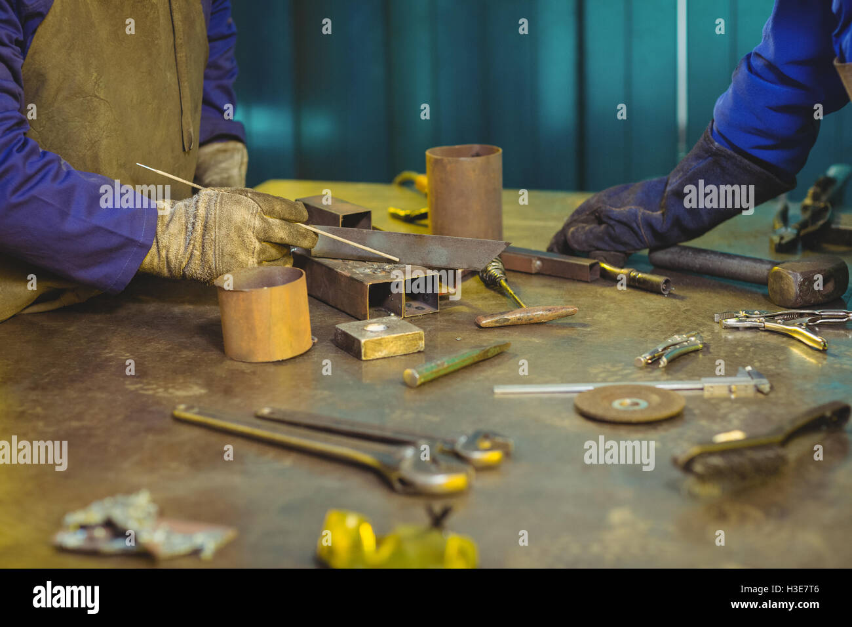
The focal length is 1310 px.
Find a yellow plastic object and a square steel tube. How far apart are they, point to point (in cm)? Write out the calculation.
Yellow plastic object: at (392, 547), depth ≈ 102.1 cm
Square steel tube: at (369, 286), depth ≈ 155.5 cm
Gap across the image ≈ 21.8 cm
Depth gap = 155.5 - 102.1 = 53.4 cm
Distance = √(gap across the image² + depth gap²) = √(21.8² + 53.4²) = 57.7 cm
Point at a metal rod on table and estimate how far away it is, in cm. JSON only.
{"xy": [300, 224], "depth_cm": 154.7}
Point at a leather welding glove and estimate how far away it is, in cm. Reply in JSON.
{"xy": [664, 204], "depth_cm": 173.3}
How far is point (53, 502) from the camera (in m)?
1.137
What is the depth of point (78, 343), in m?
1.480
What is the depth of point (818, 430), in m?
1.194
